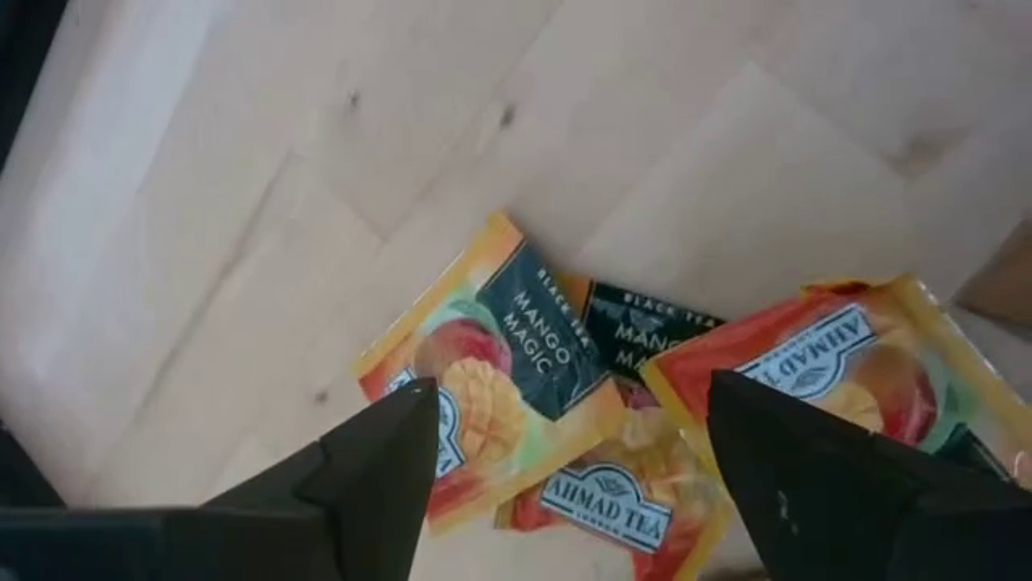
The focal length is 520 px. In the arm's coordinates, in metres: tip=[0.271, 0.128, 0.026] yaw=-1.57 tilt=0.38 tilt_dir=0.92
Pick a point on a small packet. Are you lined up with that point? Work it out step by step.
Small packet: pixel (489, 336)
Spot straight below the gripper: (591, 357)
Gap right in the image ≈ -0.029 m
Gap up in the image ≈ 0.003 m
Image right, in the arm's axes = (cos(yaw), sin(yaw)) = (cos(-1.57), sin(-1.57)) = (0.001, -1.000)
Image up, in the arm's axes = (-sin(yaw), cos(yaw)) = (1.000, 0.001)
Move = gap right * image right + gap up * image up = -0.029 * (0.001, -1.000) + 0.003 * (1.000, 0.001) = (0.003, 0.029) m
Goal = tip + move = (0.271, 0.128) + (0.003, 0.029) = (0.274, 0.157) m
Length of the move = sqrt(0.003^2 + 0.029^2) = 0.029 m
Lined up (within 0.02 m)? 0.029 >= 0.02, so no
